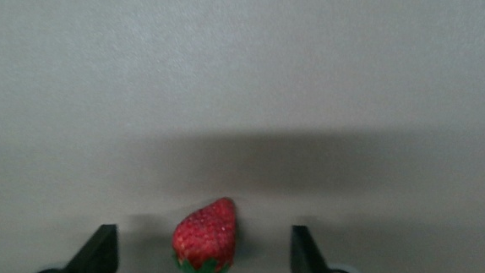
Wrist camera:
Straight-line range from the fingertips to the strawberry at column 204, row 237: 2.0 cm.
